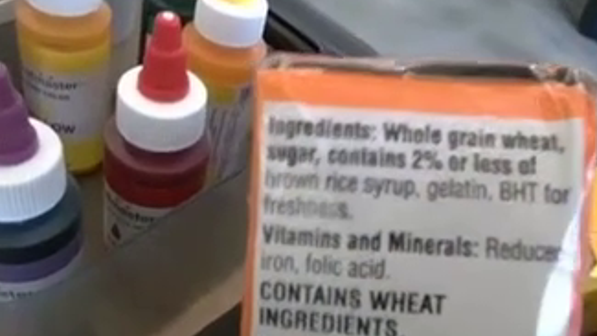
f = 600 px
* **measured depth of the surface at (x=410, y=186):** 2.6 inches
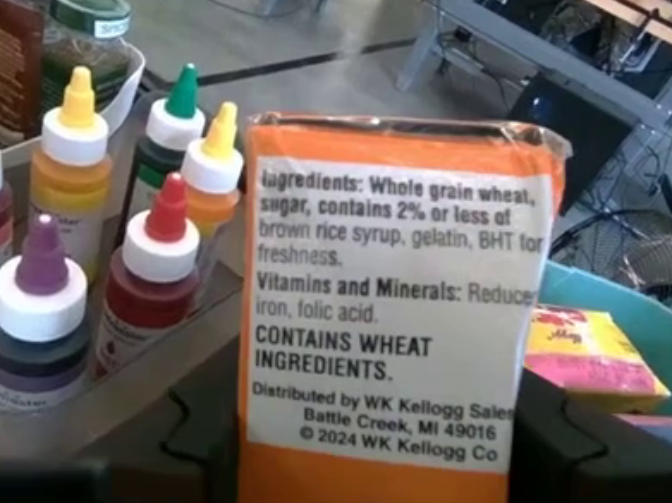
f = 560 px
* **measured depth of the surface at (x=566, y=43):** 115.8 inches
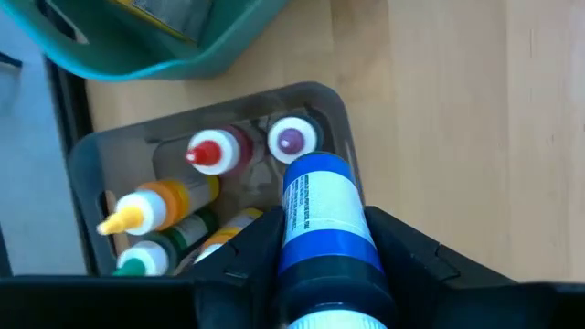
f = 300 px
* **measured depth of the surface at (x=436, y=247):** 2.9 inches
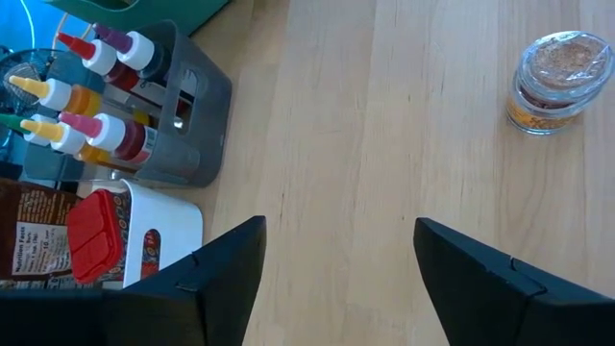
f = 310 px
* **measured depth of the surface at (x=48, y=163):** 15.3 inches
